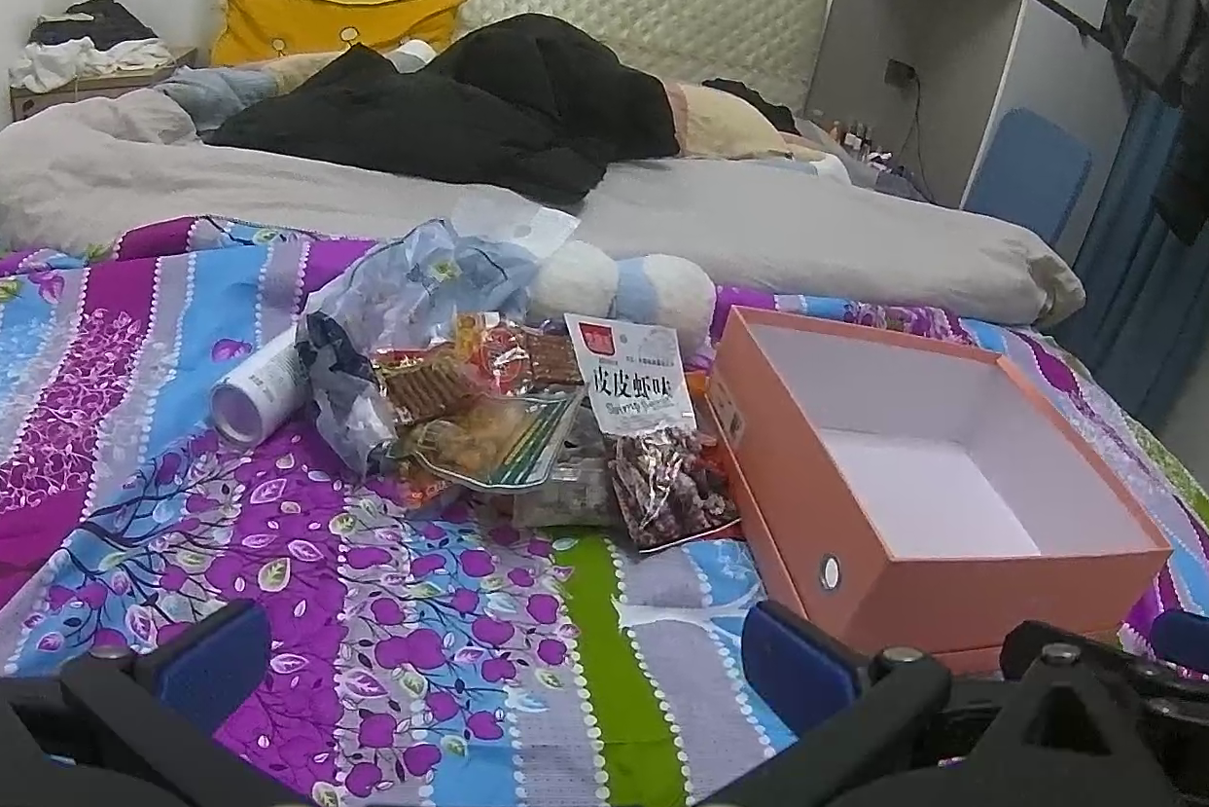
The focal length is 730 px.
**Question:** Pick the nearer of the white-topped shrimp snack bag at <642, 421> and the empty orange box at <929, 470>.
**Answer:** The white-topped shrimp snack bag.

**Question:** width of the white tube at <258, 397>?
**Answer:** 56 millimetres.

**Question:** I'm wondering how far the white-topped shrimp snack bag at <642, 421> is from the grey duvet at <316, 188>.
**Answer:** 508 millimetres.

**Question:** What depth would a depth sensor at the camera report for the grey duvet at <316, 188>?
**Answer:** 810 millimetres.

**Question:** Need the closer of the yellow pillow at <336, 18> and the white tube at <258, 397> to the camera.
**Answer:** The white tube.

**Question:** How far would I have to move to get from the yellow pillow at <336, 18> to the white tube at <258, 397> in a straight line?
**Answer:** 1507 millimetres.

